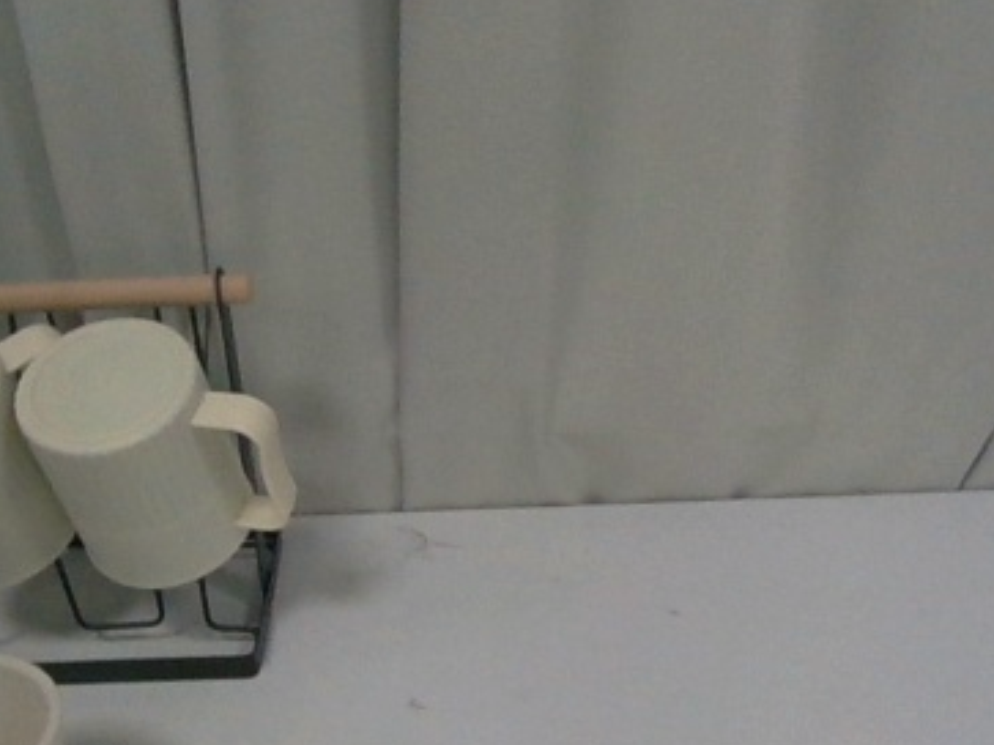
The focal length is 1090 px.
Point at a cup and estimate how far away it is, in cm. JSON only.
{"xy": [127, 431], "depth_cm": 42.2}
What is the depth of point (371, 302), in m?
0.562
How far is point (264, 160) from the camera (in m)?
0.511
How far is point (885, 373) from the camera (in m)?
0.591
